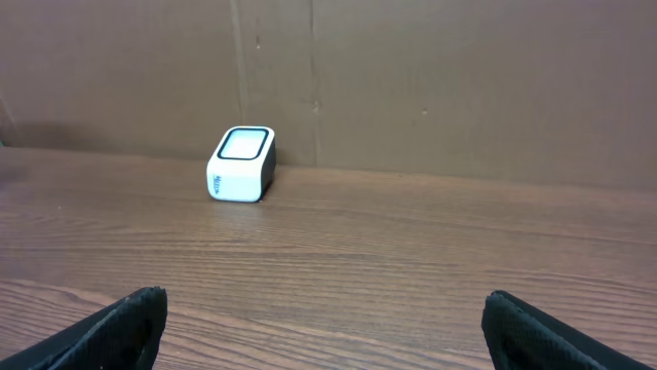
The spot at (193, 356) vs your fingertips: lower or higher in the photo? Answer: lower
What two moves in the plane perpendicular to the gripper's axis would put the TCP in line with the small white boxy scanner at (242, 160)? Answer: 13.2 cm left / 11.3 cm down
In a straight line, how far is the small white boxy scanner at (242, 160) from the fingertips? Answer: 45.0 cm
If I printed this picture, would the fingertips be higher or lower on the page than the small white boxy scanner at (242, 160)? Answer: lower
